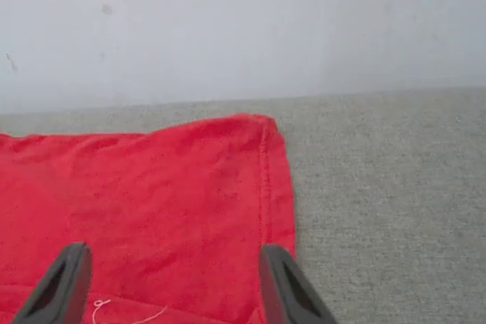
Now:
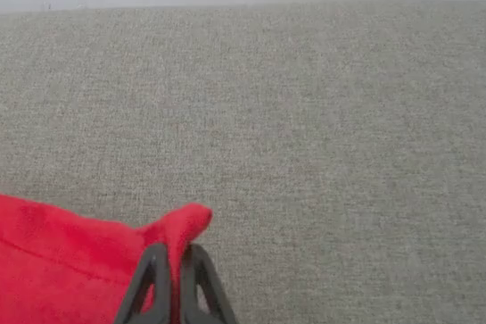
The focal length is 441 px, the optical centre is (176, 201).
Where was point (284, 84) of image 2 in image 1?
[345, 153]
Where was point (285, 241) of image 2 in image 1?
[362, 281]
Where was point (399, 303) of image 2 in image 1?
out of view
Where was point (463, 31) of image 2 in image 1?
out of view
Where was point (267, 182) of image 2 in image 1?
[339, 232]
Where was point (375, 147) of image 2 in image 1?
[438, 204]
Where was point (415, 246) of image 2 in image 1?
out of view
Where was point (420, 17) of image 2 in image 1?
[466, 99]
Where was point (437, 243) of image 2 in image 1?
out of view
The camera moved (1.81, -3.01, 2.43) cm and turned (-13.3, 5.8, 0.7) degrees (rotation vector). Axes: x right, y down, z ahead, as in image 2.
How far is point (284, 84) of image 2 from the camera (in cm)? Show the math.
Same point in image 1: (345, 153)
Lens distortion: small
Corrected for the turn = (345, 153) rotated by (13.3, -5.8, -0.7) degrees = (302, 46)
Parallax in y = 46 - 84 = -38 px
Pixels from centre = 46 - 201 = -155 px
Depth = (focal length · move down - pixels from centre · move ahead) / parallax = (441 · (-3.01) - (-155) · 2.43) / (-38) = (-1327.41 - (-376.65)) / (-38) = -950.76 / (-38) = 25.0 cm
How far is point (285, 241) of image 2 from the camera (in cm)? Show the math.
Same point in image 1: (362, 281)
Lens distortion: small
Corrected for the turn = (362, 281) rotated by (13.3, -5.8, -0.7) degrees = (309, 175)
Parallax in y = 175 - 241 = -66 px
Pixels from centre = 175 - 201 = -26 px
Depth = (focal length · move down - pixels from centre · move ahead) / parallax = (441 · (-3.01) - (-26) · 2.43) / (-66) = (-1327.41 - (-63.18)) / (-66) = -1264.23 / (-66) = 19.2 cm
